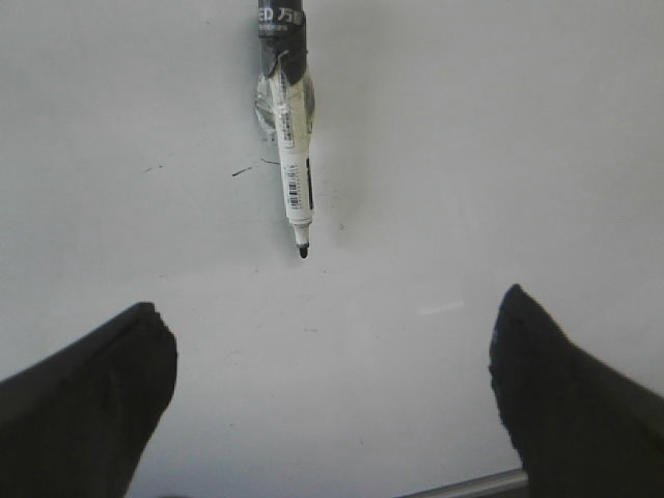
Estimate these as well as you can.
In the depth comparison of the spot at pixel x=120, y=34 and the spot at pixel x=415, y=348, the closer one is the spot at pixel x=120, y=34.
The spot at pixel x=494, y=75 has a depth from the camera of 27 centimeters.
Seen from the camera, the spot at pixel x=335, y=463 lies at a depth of 36 centimeters.
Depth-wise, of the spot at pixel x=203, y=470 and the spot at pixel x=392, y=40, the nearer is the spot at pixel x=392, y=40.
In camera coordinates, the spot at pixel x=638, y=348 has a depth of 36 centimeters.
